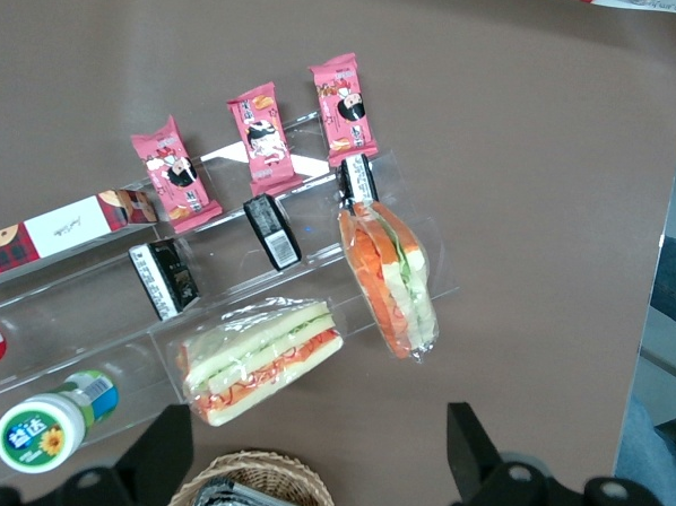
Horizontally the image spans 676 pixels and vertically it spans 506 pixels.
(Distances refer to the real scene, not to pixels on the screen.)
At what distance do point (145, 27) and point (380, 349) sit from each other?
0.499 meters

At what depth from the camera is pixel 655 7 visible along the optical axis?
569 millimetres

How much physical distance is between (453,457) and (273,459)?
47.5 cm

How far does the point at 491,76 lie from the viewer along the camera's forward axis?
1.846 ft

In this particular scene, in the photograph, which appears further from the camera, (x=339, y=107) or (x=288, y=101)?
(x=288, y=101)

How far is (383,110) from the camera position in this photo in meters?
0.557

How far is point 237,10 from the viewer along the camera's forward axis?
54.4 centimetres

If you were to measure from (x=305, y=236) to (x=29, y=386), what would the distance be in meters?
0.390

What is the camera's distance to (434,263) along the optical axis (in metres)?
0.568

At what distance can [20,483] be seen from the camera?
0.551 meters

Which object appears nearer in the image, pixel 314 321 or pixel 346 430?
pixel 314 321

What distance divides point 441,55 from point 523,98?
123 mm

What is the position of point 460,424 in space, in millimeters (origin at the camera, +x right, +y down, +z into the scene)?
(34, 48, 120)

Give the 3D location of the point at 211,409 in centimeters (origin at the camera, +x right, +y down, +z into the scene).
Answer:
(-8.9, 11.1, 30.8)

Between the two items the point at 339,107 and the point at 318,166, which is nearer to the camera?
the point at 339,107

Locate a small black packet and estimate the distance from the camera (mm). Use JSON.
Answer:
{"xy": [357, 179], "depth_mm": 414}

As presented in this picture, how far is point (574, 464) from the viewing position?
1.941 ft

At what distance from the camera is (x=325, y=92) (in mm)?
486
